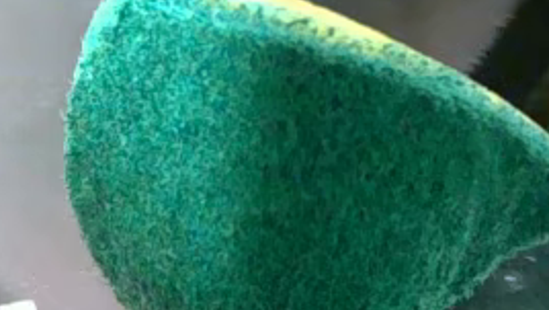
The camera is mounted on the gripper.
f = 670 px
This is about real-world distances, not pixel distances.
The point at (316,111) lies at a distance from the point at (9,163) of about 0.173 metres.
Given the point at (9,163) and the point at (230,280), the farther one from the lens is the point at (9,163).
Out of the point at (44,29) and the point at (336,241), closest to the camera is the point at (336,241).
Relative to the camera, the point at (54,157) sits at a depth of 0.212 metres.
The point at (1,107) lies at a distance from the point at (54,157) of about 0.023 metres.
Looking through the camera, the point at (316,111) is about 0.062 metres away.
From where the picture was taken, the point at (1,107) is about 0.210 metres away.
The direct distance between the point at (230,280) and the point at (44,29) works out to 0.169 metres.
